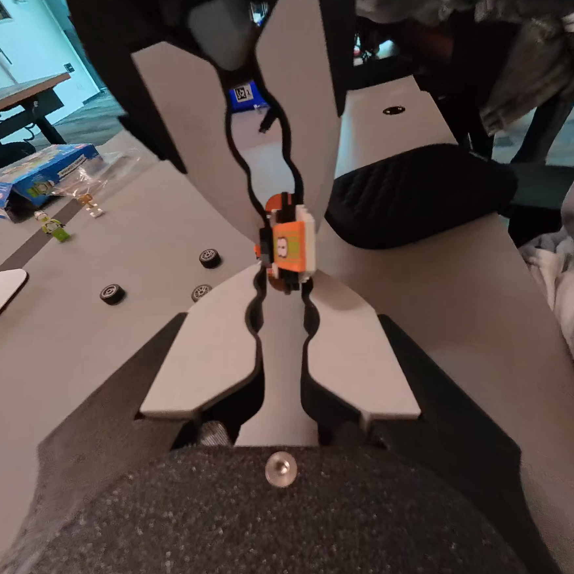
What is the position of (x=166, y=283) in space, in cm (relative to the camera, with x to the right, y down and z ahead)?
(-12.8, -0.4, 27.9)

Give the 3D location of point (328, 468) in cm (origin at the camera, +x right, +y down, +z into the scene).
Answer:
(0.8, 3.4, 4.9)

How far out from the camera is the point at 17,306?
0.986 ft

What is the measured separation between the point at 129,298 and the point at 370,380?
0.905ft

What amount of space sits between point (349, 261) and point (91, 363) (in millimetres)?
248

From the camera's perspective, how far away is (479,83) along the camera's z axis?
0.67 meters

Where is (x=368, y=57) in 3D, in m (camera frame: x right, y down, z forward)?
(0.202, -0.569, 0.657)

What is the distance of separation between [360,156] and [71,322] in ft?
1.32

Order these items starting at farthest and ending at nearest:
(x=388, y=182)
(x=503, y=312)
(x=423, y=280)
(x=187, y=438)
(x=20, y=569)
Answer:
1. (x=388, y=182)
2. (x=423, y=280)
3. (x=503, y=312)
4. (x=187, y=438)
5. (x=20, y=569)

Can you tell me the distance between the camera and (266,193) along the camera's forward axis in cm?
35.8

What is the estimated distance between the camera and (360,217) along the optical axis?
258 millimetres

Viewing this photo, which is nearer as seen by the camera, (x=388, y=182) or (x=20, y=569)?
(x=20, y=569)

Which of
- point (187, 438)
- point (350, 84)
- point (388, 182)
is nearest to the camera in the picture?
point (187, 438)

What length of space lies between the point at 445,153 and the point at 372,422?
33.7cm

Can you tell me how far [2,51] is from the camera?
3656 millimetres

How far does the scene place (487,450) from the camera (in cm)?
5.7

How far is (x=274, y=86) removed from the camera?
0.10m

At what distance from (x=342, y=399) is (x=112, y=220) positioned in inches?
17.38

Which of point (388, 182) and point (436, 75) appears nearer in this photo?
point (388, 182)

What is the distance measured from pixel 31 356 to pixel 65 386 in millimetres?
65

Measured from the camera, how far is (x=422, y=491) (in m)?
0.05

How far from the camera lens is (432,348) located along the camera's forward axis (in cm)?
18.4
